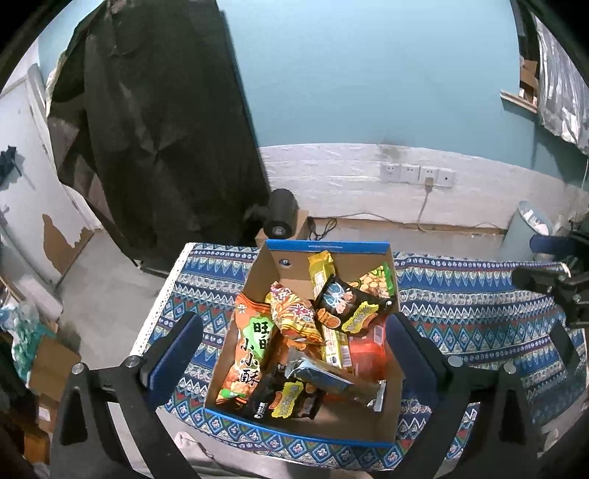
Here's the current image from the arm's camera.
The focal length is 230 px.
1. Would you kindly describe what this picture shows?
Two dark robot arms reach in from either side of an open box full of colourful packets, which sits on a blue patterned cloth in a room with a light blue and white wall.
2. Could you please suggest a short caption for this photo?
Robot arms over a box of packets
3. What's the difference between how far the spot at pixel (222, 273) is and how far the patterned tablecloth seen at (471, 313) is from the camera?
17.2 centimetres.
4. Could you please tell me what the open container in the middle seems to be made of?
Cardboard
